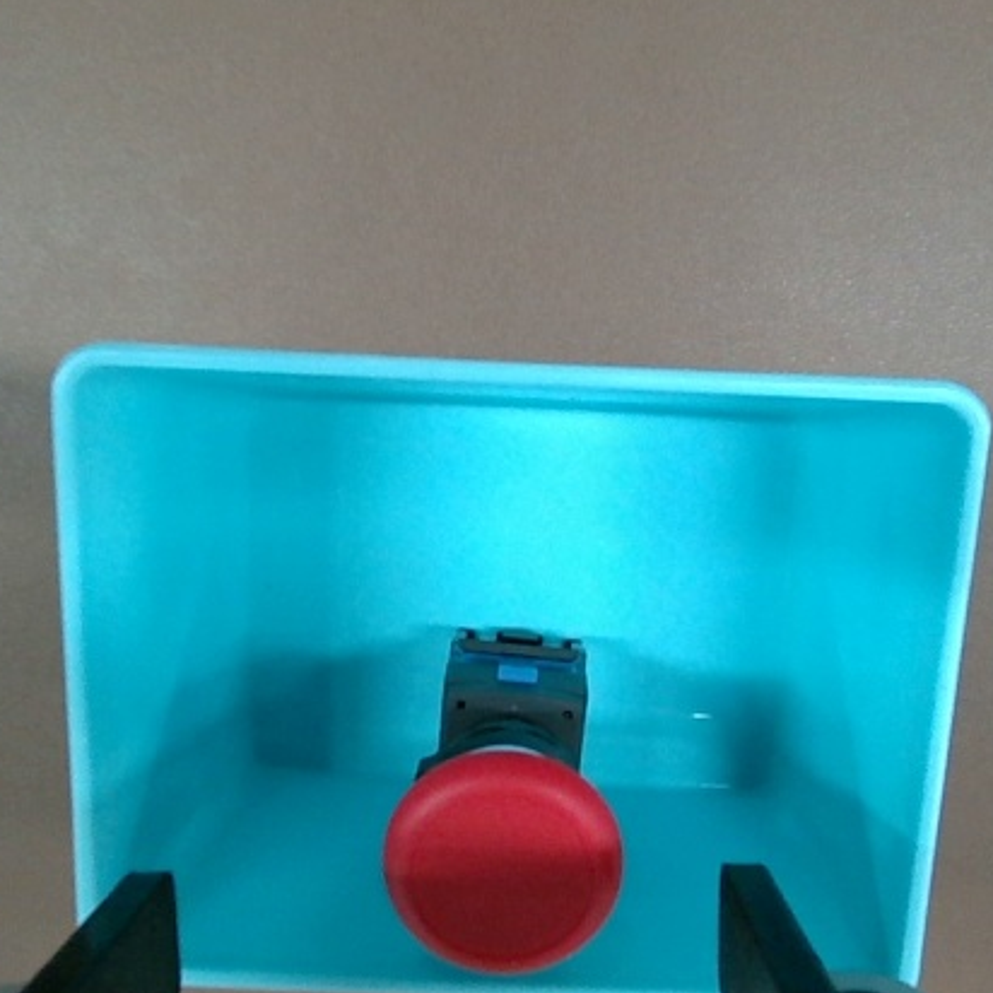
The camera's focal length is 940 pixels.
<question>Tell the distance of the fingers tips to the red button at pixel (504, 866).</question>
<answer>1.5 cm</answer>
